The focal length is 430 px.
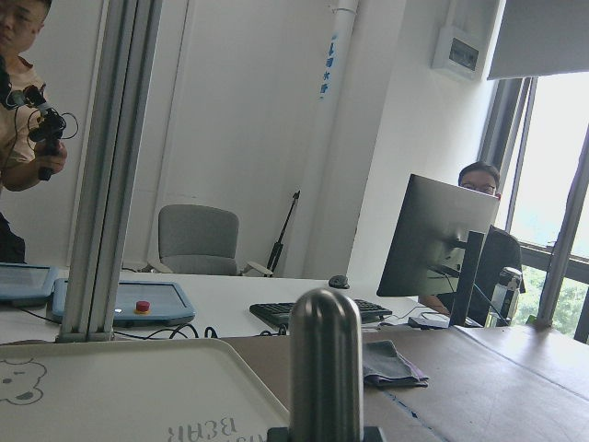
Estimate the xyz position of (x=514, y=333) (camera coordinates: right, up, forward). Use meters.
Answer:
(0.565, -0.283, 1.099)

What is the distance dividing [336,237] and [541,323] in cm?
146.3

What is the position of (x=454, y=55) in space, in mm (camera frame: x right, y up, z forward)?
(943, 994, 2532)

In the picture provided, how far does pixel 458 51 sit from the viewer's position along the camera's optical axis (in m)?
2.55

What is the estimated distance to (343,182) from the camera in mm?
2585

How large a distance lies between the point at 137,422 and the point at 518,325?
1.08m

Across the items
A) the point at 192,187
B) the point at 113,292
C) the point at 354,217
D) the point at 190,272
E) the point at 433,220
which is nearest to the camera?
the point at 113,292

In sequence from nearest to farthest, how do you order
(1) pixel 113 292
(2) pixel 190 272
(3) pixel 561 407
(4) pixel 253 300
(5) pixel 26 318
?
(1) pixel 113 292 < (3) pixel 561 407 < (5) pixel 26 318 < (4) pixel 253 300 < (2) pixel 190 272

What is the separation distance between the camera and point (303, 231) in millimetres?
2740

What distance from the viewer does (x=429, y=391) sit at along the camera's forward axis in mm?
672

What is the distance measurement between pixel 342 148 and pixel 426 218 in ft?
5.12

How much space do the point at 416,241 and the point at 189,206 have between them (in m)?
1.33

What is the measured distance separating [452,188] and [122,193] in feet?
2.94

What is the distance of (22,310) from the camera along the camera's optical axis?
2.877 feet

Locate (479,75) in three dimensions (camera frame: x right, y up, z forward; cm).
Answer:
(119.3, 96.2, 277.1)

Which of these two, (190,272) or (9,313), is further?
(190,272)

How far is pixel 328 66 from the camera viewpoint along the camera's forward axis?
2.65 meters

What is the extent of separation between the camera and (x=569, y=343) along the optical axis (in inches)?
43.74

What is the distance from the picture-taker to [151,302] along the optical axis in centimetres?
102.9

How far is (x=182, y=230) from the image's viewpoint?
83.92 inches

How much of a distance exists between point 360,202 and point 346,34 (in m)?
1.03

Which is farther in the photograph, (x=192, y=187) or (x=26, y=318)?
(x=192, y=187)

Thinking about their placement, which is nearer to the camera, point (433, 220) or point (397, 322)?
point (433, 220)
